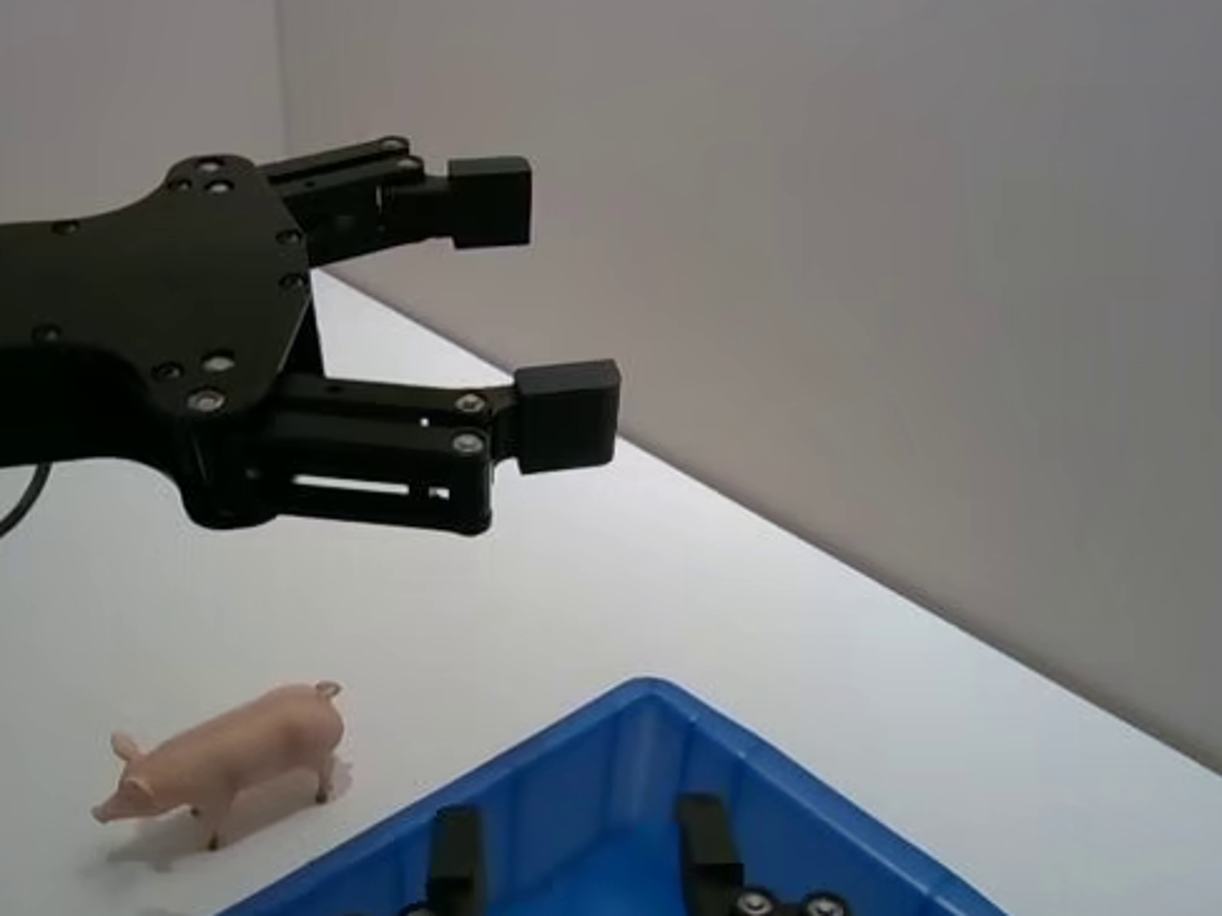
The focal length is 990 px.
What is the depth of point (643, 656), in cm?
48.4
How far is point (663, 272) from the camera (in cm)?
60.3
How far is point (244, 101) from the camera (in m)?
0.839
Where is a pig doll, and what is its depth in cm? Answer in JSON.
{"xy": [234, 756], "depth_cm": 35.8}
